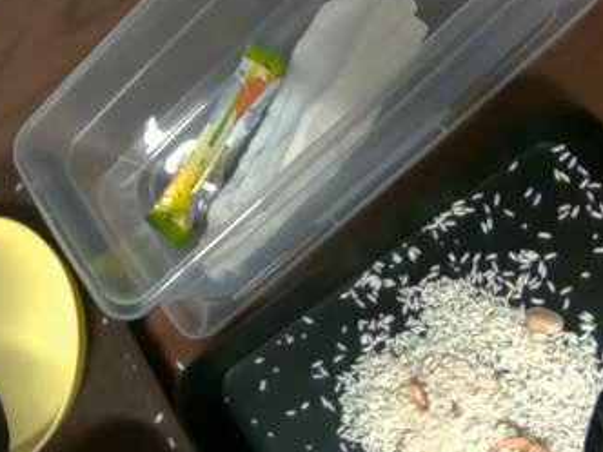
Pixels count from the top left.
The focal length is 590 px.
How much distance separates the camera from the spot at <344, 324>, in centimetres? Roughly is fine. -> ~35 cm.
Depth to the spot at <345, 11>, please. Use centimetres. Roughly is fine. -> ~35 cm.
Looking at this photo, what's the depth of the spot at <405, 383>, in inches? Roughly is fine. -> ~13 in.
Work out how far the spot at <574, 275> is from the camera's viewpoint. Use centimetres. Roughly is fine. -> ~31 cm.
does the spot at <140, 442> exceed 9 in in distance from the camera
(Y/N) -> Y.
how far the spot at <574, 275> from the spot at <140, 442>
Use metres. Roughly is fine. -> ~0.28 m.
